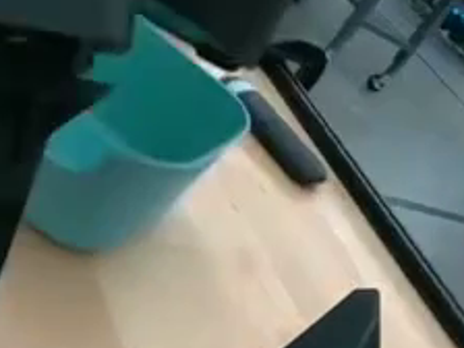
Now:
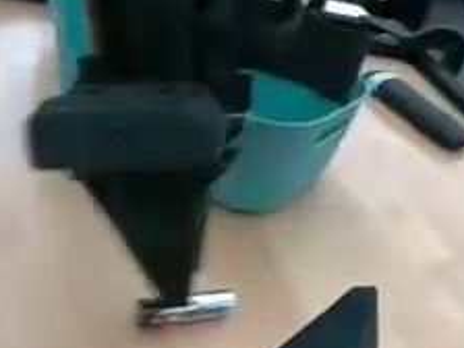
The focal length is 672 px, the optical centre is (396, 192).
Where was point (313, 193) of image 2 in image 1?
[159, 230]
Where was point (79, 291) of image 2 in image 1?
out of view
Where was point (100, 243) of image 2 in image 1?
out of view
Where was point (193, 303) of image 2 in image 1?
out of view
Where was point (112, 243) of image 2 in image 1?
out of view
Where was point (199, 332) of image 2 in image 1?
out of view
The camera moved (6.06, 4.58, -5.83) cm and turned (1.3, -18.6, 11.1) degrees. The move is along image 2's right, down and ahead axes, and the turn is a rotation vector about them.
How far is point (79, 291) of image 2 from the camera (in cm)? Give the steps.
Match in image 1: out of view, so can't triangulate
Depth by eye ≈ 34.4 cm
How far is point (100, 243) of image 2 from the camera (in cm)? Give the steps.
Match in image 1: out of view, so can't triangulate
Depth by eye ≈ 37.8 cm
